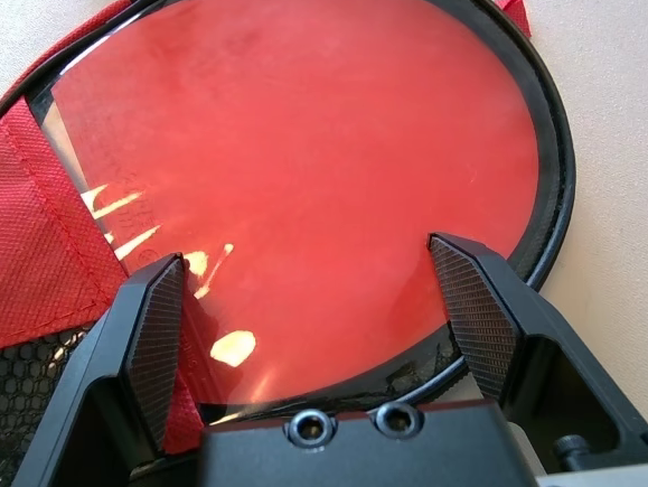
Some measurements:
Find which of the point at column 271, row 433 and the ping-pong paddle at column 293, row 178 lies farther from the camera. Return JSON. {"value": "ping-pong paddle at column 293, row 178"}
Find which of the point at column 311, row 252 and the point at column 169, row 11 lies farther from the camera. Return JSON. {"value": "point at column 169, row 11"}
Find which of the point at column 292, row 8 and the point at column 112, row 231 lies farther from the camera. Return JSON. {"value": "point at column 292, row 8"}
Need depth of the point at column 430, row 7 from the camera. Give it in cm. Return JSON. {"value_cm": 15.7}
